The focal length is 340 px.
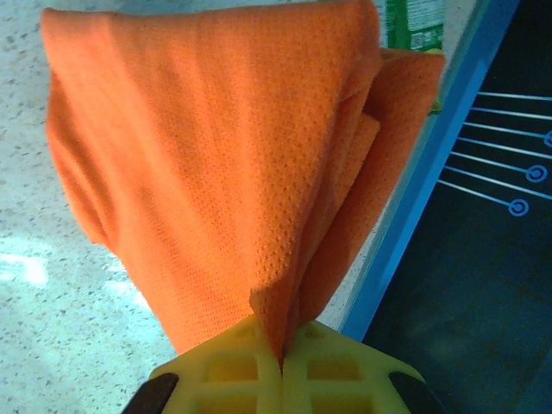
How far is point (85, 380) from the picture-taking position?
28.0 centimetres

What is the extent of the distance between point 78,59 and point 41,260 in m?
0.148

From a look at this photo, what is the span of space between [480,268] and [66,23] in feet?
1.305

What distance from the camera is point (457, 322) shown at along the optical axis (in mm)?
361

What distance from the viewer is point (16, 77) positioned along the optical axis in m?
0.192

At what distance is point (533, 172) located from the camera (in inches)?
12.96

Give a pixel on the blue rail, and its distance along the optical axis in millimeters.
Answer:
[423,198], 406 millimeters

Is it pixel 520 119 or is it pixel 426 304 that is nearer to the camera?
pixel 520 119

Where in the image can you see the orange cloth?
[216,164]

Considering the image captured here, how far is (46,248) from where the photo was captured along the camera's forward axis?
23.0 cm

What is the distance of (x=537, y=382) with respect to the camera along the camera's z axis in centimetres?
29.6

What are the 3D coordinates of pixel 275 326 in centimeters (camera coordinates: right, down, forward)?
(0.0, 2.6, 7.6)

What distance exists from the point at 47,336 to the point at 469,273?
39.7 centimetres

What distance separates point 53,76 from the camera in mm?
181

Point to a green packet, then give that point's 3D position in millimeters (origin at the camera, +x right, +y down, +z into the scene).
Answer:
(414,21), at (113, -155, 275)

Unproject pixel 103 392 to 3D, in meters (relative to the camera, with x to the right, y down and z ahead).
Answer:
(-0.151, 0.158, 0.291)

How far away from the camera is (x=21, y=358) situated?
0.816ft

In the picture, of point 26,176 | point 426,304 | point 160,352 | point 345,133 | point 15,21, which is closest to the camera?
point 345,133

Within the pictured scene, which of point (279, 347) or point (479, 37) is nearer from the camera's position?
point (279, 347)

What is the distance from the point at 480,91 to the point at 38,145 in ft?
1.422
